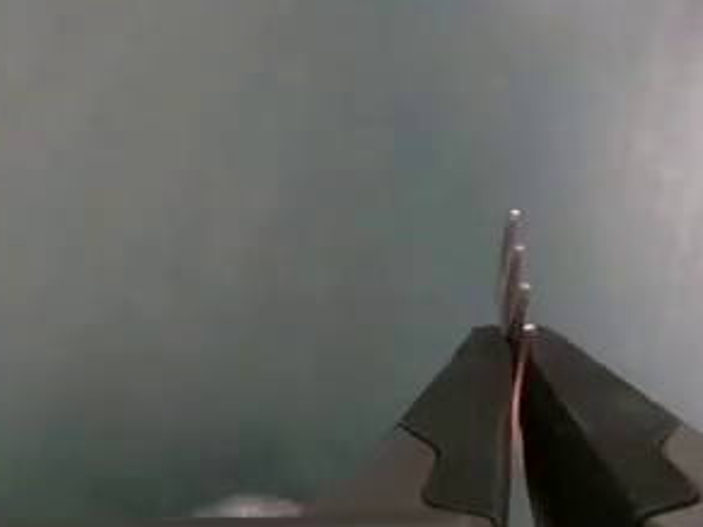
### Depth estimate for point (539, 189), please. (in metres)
around 0.217 metres

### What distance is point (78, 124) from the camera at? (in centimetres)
around 17.9 centimetres

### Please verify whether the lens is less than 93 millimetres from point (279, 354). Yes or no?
no

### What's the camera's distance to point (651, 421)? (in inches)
around 2.9 inches

